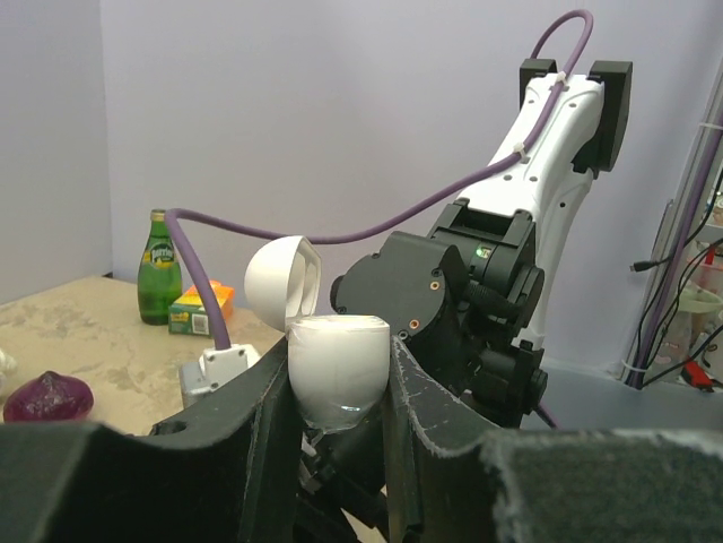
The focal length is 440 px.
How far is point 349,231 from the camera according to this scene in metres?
0.80

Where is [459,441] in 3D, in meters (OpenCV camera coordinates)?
(0.014, 0.025, 0.067)

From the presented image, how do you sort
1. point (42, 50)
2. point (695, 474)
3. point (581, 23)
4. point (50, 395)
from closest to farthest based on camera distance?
point (695, 474) → point (50, 395) → point (581, 23) → point (42, 50)

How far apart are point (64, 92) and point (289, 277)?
885mm

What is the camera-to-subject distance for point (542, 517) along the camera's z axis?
1.17 inches

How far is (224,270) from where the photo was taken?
880 mm

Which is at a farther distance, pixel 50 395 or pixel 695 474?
pixel 50 395

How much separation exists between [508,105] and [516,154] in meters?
0.41

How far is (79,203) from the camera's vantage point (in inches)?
32.55

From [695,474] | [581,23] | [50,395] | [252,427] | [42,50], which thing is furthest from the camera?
[42,50]

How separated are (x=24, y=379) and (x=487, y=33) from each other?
2.629 feet

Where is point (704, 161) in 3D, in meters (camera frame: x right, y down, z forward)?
(0.482, -0.163, 0.625)

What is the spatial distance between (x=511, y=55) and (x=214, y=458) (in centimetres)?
75.7

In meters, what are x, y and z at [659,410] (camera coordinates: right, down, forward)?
(0.442, 0.205, 0.663)

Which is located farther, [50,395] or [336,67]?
[336,67]

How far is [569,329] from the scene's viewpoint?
0.76 metres

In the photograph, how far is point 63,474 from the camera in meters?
0.03

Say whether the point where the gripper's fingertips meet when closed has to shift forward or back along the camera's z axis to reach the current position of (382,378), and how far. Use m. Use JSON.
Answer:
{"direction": "back", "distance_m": 0.048}

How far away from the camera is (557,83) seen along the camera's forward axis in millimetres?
373

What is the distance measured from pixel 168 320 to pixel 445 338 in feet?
1.93

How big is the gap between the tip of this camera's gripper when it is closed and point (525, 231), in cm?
18.3

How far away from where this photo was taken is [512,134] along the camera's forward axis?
13.98 inches

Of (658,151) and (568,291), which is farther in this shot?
(568,291)

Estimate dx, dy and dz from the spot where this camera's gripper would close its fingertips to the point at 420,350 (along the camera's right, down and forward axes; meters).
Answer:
(0.033, 0.012, 0.064)

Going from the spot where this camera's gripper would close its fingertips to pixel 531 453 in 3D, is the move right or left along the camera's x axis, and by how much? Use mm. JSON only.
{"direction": "right", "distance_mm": 20}

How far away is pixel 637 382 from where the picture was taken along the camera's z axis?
2.358 ft

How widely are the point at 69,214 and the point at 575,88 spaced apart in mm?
854
